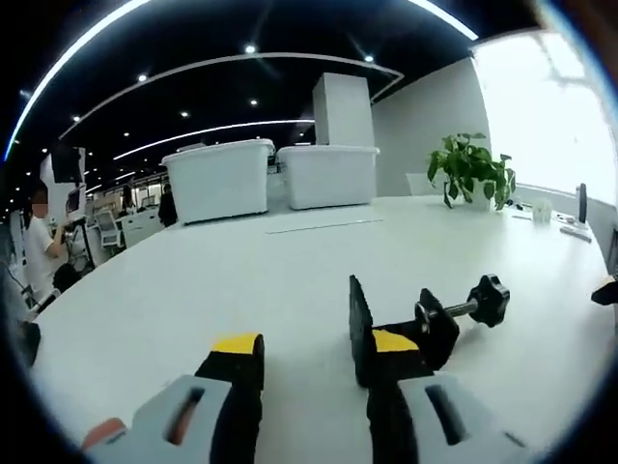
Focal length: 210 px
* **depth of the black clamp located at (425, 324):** 90 millimetres.
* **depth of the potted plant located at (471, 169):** 562 millimetres.
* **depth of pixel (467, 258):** 229 millimetres.
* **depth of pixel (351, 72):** 2686 millimetres.
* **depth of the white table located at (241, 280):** 230 millimetres.
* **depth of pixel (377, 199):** 996 millimetres.
